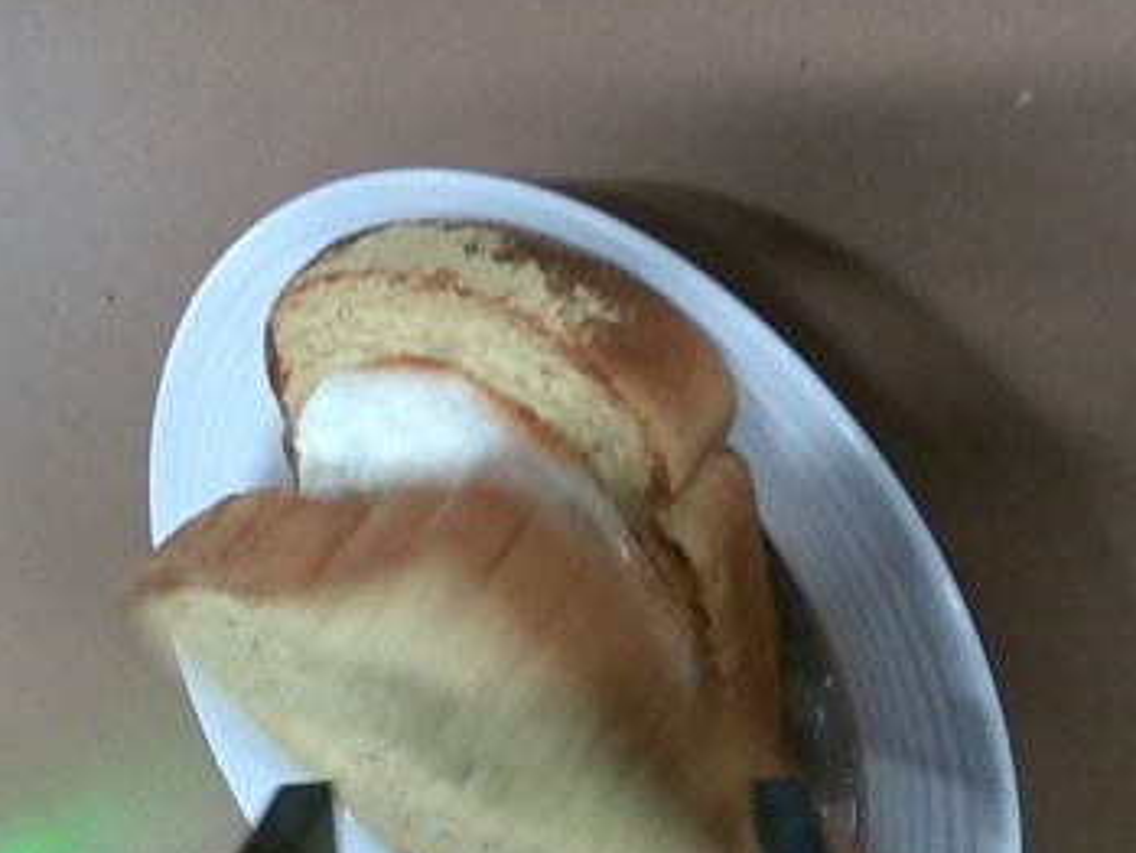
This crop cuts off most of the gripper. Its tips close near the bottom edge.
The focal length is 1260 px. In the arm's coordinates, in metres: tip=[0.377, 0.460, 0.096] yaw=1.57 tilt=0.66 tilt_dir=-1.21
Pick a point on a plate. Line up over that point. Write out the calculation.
Plate: pixel (896, 636)
Spot straight below the gripper: (777, 633)
Error right in the picture ≈ 0.020 m
Error up in the picture ≈ 0.004 m
Picture right, in the arm's axes = (cos(yaw), sin(yaw)) = (cos(1.57), sin(1.57)) = (0.001, 1.000)
Picture up, in the arm's axes = (-sin(yaw), cos(yaw)) = (-1.000, 0.001)
Move = error right × picture right + error up × picture up = 0.020 × (0.001, 1.000) + 0.004 × (-1.000, 0.001) = (-0.004, 0.020) m
New position = tip + move = (0.377, 0.460) + (-0.004, 0.020) = (0.373, 0.480) m
Length of the move = √((-0.004)² + 0.020²) = 0.02040 m
Lined up before the move (within 0.02 m)? 0.02040 ≥ 0.02, so no
